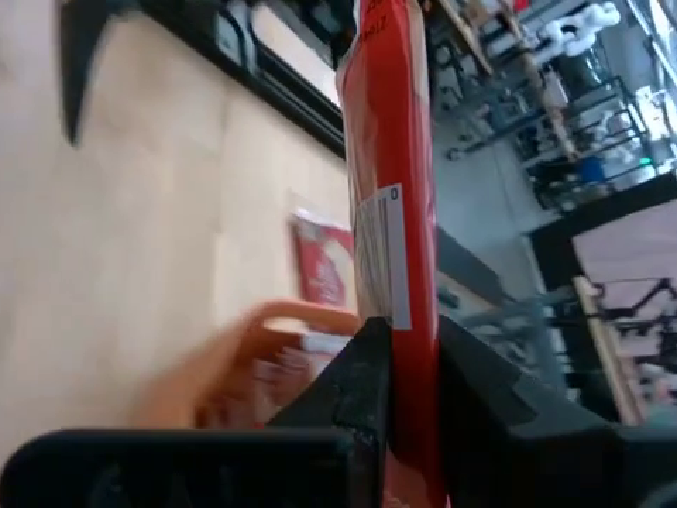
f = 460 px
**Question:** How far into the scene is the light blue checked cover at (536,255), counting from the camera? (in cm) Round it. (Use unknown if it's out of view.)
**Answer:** unknown

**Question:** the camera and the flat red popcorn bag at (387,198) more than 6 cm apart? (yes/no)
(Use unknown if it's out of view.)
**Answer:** yes

